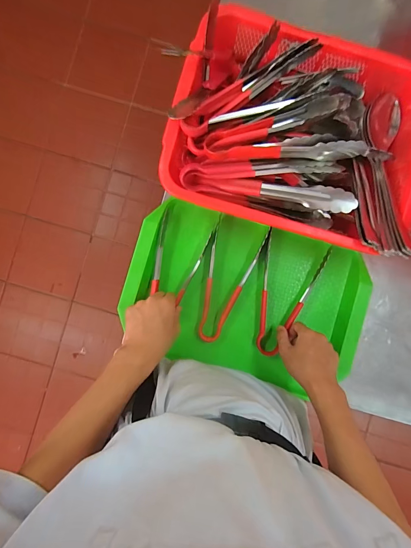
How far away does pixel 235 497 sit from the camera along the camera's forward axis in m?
0.262

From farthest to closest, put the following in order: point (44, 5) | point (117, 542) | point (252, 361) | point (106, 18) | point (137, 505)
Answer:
point (106, 18)
point (44, 5)
point (252, 361)
point (137, 505)
point (117, 542)

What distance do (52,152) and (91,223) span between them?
338 mm

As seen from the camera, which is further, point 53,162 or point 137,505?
point 53,162

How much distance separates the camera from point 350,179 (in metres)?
0.522

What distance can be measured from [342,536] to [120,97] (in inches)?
66.99

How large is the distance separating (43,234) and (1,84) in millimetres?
608

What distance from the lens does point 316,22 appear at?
634 mm

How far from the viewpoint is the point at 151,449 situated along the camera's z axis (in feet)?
0.971

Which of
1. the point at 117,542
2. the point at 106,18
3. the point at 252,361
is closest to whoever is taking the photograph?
the point at 117,542

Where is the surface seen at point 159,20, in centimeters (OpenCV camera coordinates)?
(-21.1, -115.8, 140.6)

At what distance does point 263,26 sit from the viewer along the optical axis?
47.8cm

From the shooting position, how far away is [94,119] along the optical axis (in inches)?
55.97

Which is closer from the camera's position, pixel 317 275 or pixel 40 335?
pixel 317 275

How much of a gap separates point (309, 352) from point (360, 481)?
6.56 inches

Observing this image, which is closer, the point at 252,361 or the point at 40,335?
the point at 252,361

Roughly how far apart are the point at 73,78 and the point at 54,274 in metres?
0.867

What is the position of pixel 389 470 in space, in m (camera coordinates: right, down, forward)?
(0.776, 0.827, 1.295)

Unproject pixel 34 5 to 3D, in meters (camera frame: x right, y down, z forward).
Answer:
(-0.664, -1.043, 1.195)

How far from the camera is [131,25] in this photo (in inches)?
54.59

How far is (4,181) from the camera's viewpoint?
4.242 ft

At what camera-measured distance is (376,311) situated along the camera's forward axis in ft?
1.903

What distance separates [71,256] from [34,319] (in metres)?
0.309
